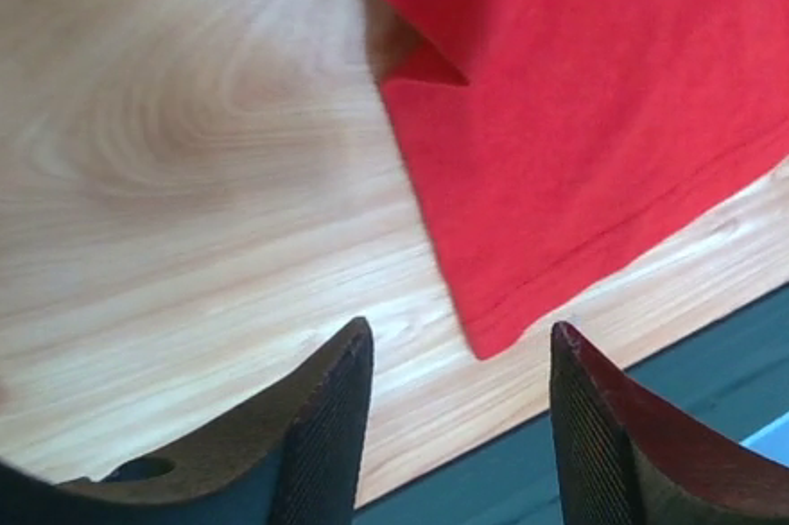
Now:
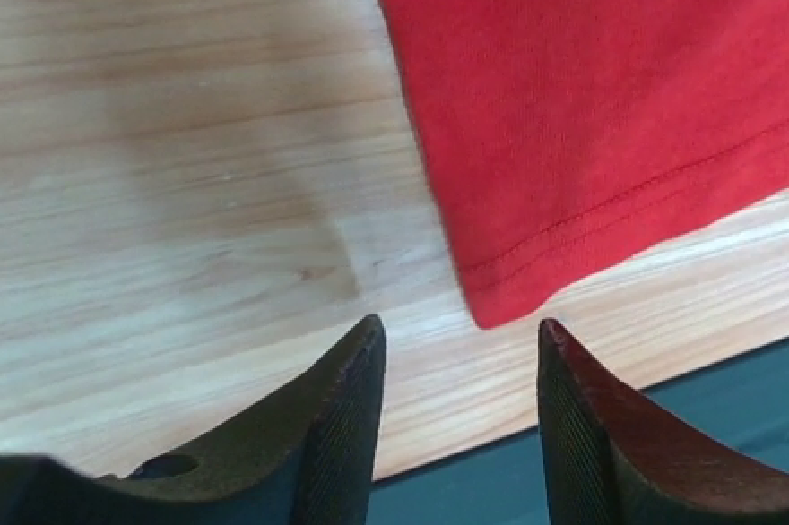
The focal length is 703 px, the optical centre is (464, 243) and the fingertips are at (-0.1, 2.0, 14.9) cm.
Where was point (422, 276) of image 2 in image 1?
[438, 331]
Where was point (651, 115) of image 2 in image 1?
[578, 205]
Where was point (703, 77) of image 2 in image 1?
[609, 176]
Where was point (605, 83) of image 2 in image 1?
[546, 192]
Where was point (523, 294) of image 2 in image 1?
[507, 332]
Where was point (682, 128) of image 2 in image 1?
[600, 209]
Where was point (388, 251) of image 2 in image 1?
[415, 318]
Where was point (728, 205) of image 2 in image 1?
[638, 250]
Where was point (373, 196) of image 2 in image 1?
[404, 286]
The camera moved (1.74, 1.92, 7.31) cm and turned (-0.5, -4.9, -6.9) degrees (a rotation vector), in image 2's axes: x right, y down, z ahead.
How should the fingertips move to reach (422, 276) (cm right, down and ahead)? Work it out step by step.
Same point in image 1: (438, 331)
Lens distortion: small
Without the rotation = (438, 331) rotated by (0.5, 4.9, 6.9) degrees = (488, 325)
Disparity in x = 488 − 422 = 66 px
Pixels from centre = 488 − 464 = 24 px
Depth = (focal length × move right − pixels from centre × move ahead) / disparity = (703 × 1.74 − 24 × 7.31) / 66 = (1223.22 − 175.44) / 66 = 1047.78 / 66 = 15.9 cm
Right of the camera = (x − centre x) × depth / focal length = (422 − 464) × 15.9 / 703 = -0.9 cm
Down from the camera = (y − centre y) × depth / focal length = (276 − 243) × 15.9 / 703 = 0.7 cm
From the fingertips = (right, down, depth) − fingertips = (-0.9, 0.7, 15.9) − (-0.1, 2.0, 14.9) = (-0.8, -1.3, 1.0) cm
Between the fingers? no
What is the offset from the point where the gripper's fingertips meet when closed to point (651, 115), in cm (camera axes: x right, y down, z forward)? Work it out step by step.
Same point in image 1: (578, 205)
Lens distortion: small
Without the rotation = (578, 205) rotated by (0.5, 4.9, 6.9) degrees = (645, 216)
Disparity in y = 216 − 115 = 101 px
Pixels from centre = 216 − 243 = -27 px
Depth = (focal length × move down − pixels from centre × move ahead) / disparity = (703 × 1.92 − (-27) × 7.31) / 101 = (1349.76 − (-197.37)) / 101 = 1547.13 / 101 = 15.3 cm
Right of the camera = (x − centre x) × depth / focal length = (651 − 464) × 15.3 / 703 = 4.1 cm
Down from the camera = (y − centre y) × depth / focal length = (115 − 243) × 15.3 / 703 = -2.8 cm
From the fingertips = (right, down, depth) − fingertips = (4.1, -2.8, 15.3) − (-0.1, 2.0, 14.9) = (4.2, -4.8, 0.4) cm
Between the fingers? no
